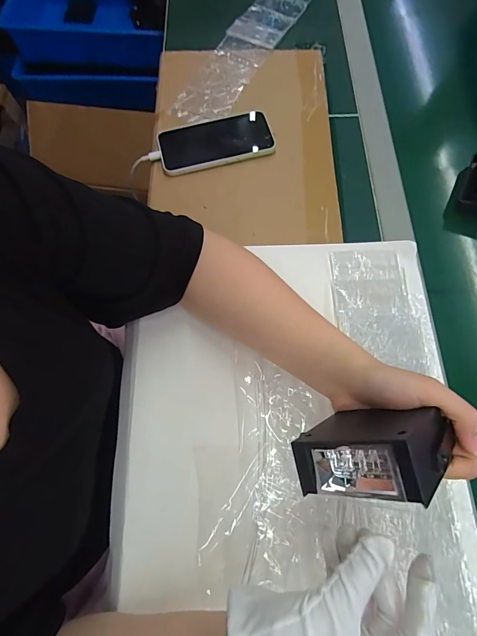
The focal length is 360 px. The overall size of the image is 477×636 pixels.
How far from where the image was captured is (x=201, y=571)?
32.8cm

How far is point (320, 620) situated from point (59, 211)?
0.326 meters

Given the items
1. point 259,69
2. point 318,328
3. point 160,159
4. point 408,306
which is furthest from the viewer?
point 259,69

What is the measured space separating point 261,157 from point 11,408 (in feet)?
1.455

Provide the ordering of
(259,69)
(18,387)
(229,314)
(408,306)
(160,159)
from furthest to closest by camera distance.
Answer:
(259,69)
(160,159)
(408,306)
(229,314)
(18,387)

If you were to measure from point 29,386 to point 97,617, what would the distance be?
216 mm

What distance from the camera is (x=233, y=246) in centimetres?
38.7

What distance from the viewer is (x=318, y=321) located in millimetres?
336

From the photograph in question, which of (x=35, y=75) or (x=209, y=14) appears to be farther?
(x=35, y=75)

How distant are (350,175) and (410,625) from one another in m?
0.599

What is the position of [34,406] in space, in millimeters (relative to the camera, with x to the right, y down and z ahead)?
(-153, 66, 272)

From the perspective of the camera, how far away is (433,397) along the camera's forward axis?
267 millimetres

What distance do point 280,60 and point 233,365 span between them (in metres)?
0.533

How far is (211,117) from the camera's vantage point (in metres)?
0.563

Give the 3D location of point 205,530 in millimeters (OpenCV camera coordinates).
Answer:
(-31, 202, 345)

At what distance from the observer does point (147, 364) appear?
0.410m

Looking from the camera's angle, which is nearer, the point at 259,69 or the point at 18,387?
the point at 18,387

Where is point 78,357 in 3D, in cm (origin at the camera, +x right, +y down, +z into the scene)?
(-14.1, 3.5, 32.1)

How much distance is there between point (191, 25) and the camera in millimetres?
865

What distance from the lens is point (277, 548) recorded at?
1.110 ft

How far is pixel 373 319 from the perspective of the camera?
1.344 ft

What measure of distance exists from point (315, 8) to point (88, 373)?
0.755 m

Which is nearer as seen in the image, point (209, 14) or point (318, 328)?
point (318, 328)
